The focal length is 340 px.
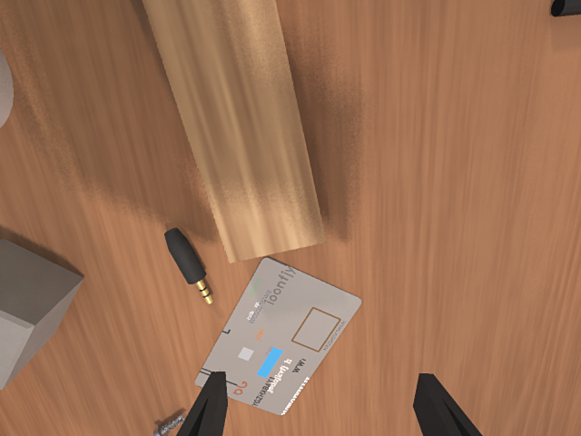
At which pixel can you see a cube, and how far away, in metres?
[29,305], 0.131 metres

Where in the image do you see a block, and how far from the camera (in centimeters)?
(241,121), 11.7 centimeters

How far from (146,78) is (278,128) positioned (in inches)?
2.22

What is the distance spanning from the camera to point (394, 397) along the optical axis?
19.1 centimetres

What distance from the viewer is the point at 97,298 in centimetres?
16.3

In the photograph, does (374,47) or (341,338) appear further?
(341,338)

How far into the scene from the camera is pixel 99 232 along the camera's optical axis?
0.152 m

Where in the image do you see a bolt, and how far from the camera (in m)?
[169, 426], 0.187 m

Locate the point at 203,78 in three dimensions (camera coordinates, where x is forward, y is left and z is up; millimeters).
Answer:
(112, 28, 46)

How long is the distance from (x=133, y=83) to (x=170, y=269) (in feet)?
0.264

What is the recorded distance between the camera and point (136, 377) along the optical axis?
181 millimetres

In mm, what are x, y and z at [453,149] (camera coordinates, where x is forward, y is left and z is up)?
(143, -68, 29)

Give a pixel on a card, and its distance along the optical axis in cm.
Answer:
(278, 335), 17.3 cm

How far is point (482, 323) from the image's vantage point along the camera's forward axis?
0.576ft

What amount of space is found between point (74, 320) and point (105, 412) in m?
0.062

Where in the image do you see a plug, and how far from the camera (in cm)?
[187, 261], 14.8 cm

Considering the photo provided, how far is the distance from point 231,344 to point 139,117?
115 mm

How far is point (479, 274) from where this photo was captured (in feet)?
0.542

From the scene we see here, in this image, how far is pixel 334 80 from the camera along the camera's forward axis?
0.133m

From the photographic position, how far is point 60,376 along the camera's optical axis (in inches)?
7.05

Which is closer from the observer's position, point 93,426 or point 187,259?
point 187,259

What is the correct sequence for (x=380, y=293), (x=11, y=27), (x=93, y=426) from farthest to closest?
1. (x=93, y=426)
2. (x=380, y=293)
3. (x=11, y=27)
